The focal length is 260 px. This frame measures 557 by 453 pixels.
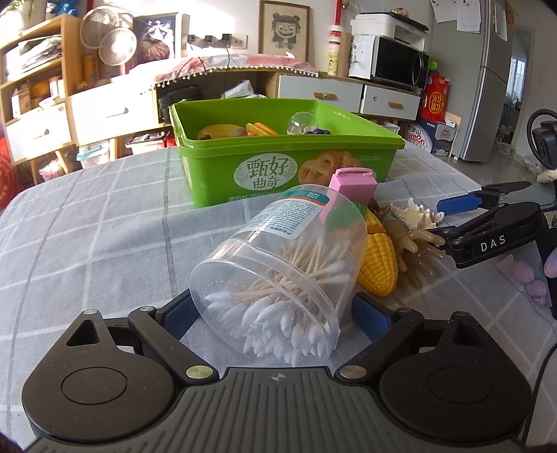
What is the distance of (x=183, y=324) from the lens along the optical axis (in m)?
0.11

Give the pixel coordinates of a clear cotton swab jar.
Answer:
(279,279)

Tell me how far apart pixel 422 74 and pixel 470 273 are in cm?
157.1

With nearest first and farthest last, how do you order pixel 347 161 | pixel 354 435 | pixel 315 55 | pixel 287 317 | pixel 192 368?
pixel 354 435
pixel 192 368
pixel 287 317
pixel 347 161
pixel 315 55

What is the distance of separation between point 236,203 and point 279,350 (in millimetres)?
143

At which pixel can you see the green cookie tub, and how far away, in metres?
(279,167), 0.230 metres

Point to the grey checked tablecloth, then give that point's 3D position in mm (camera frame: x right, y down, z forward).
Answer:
[87,227], at (-185, -8, 205)

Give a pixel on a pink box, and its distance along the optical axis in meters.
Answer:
(351,185), 0.194 meters

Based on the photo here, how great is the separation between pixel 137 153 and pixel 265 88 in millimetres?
688

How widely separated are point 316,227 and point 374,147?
182mm

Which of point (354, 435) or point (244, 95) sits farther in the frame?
point (244, 95)

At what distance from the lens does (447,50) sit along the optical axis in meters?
1.21

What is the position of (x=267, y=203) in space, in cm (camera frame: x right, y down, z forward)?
(-1.0, -2.9, 23.4)

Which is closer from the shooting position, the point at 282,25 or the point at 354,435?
the point at 354,435

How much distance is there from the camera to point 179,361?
0.06 meters

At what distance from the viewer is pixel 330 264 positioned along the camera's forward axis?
0.373 feet

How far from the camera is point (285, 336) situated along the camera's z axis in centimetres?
10.5

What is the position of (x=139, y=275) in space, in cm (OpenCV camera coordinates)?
(-10.0, 2.9, 16.8)

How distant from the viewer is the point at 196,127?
1.142 ft

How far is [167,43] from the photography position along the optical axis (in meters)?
0.93

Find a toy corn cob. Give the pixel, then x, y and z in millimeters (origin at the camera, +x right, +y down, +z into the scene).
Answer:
(377, 267), at (63, 20, 155)

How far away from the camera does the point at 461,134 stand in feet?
4.67
